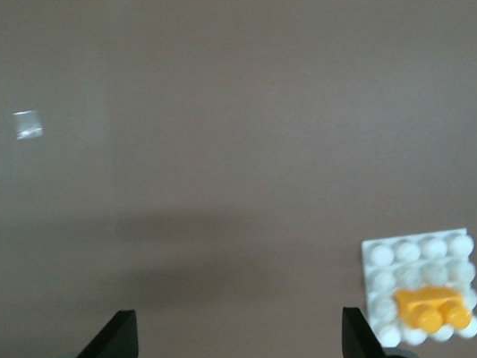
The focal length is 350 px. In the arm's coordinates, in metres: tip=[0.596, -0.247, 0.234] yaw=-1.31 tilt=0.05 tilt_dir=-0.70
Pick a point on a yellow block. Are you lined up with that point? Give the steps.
Yellow block: at (426, 307)
Spot straight below the gripper: (245, 225)
Gap right in the image ≈ 0.193 m
Gap up in the image ≈ -0.087 m
Image right, in the arm's axes = (cos(yaw), sin(yaw)) = (cos(-1.31), sin(-1.31)) = (0.258, -0.966)
Image up, in the arm's axes = (-sin(yaw), cos(yaw)) = (0.966, 0.258)
Move = gap right × image right + gap up × image up = 0.193 × (0.258, -0.966) + (-0.087) × (0.966, 0.258) = (-0.034, -0.209) m
Target = tip + move = (0.596, -0.247) + (-0.034, -0.209) = (0.562, -0.456) m
Distance to move = √((-0.034)² + (-0.209)²) = 0.212 m
Lined up (within 0.02 m)? 0.212 ≥ 0.02, so no
